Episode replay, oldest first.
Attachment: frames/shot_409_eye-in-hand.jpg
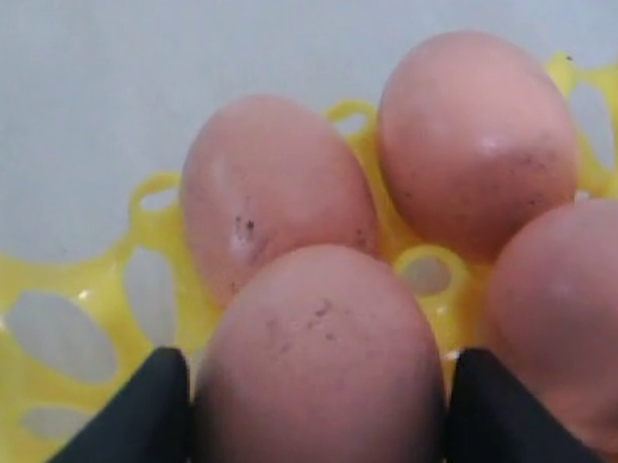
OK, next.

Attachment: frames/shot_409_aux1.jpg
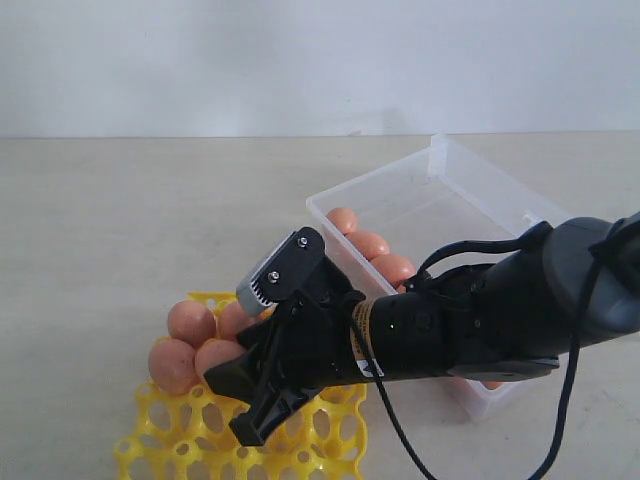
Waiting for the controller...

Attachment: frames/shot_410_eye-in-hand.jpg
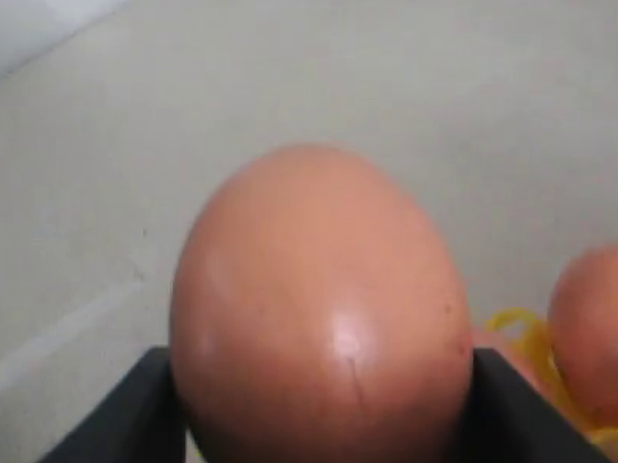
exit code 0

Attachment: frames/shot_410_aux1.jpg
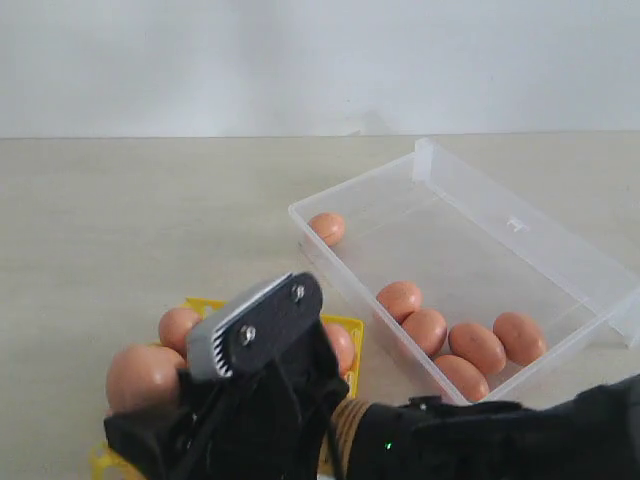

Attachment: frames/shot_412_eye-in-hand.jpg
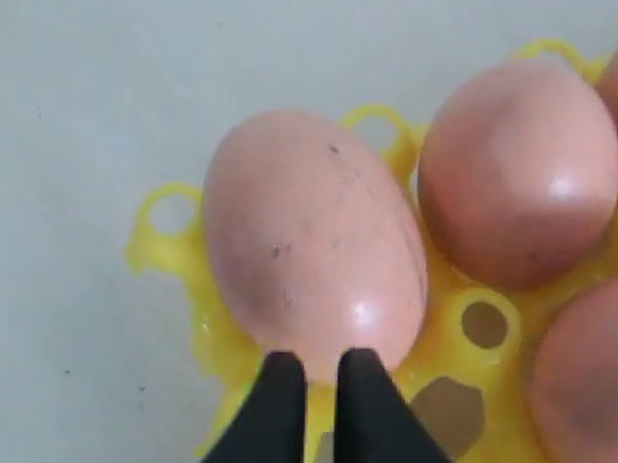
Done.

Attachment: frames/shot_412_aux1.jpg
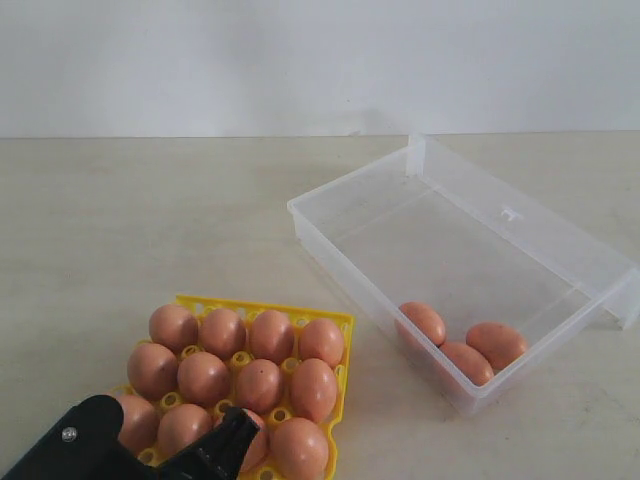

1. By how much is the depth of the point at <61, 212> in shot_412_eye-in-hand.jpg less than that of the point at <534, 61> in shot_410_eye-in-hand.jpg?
0.188 metres
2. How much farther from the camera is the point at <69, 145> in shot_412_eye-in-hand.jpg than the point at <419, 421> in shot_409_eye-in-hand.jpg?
0.121 metres
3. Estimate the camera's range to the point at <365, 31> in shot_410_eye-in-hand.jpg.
roughly 0.500 metres
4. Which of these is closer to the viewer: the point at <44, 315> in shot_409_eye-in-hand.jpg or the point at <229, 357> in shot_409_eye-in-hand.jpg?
the point at <229, 357> in shot_409_eye-in-hand.jpg
